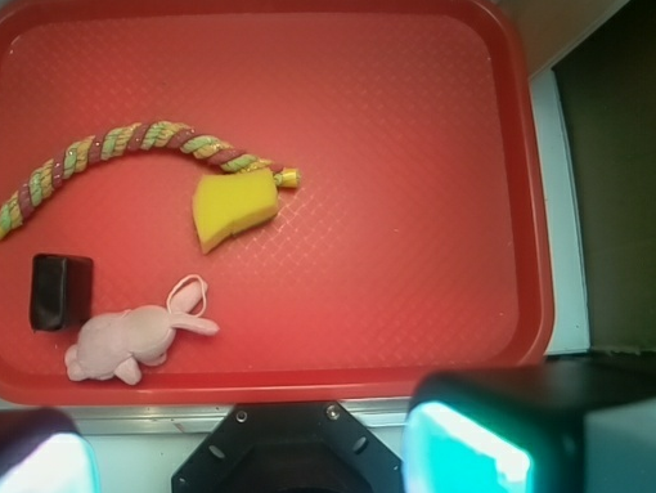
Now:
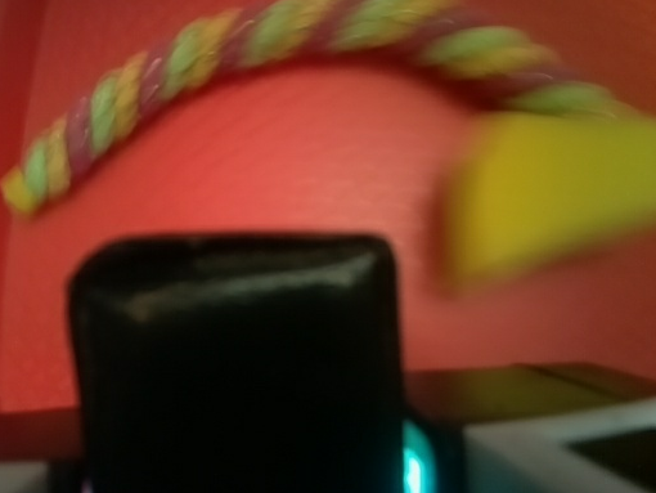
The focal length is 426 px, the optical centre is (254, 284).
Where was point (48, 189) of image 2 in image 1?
[11, 226]
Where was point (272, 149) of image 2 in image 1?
[118, 197]
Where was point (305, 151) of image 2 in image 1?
[134, 196]
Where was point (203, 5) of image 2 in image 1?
[78, 128]
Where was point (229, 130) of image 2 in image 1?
[97, 190]
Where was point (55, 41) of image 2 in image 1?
[2, 149]
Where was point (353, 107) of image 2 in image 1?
[153, 174]
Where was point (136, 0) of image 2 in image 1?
[43, 126]
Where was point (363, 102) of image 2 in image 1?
[158, 172]
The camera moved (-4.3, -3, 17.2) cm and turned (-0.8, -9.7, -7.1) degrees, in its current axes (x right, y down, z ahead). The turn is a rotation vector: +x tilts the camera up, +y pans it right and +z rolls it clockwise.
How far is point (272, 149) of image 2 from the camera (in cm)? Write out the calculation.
Match in image 1: (118, 197)
Lens distortion: small
Corrected for the turn = (118, 197) rotated by (0.8, 9.7, 7.1) degrees = (205, 183)
Disparity in x = 205 - 272 = -67 px
Pixels from centre = 205 - 254 = -49 px
Depth = (focal length * move right - pixels from centre * move ahead) / disparity = (426 * (-4.3) - (-49) * 17.2) / (-67) = (-1831.8 - (-842.8)) / (-67) = -989 / (-67) = 14.8 cm
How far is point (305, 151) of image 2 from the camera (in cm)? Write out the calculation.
Match in image 1: (134, 196)
Lens distortion: small
Corrected for the turn = (134, 196) rotated by (0.8, 9.7, 7.1) degrees = (220, 183)
Disparity in x = 220 - 305 = -85 px
Pixels from centre = 220 - 254 = -34 px
Depth = (focal length * move right - pixels from centre * move ahead) / disparity = (426 * (-4.3) - (-34) * 17.2) / (-85) = (-1831.8 - (-584.8)) / (-85) = -1247 / (-85) = 14.7 cm
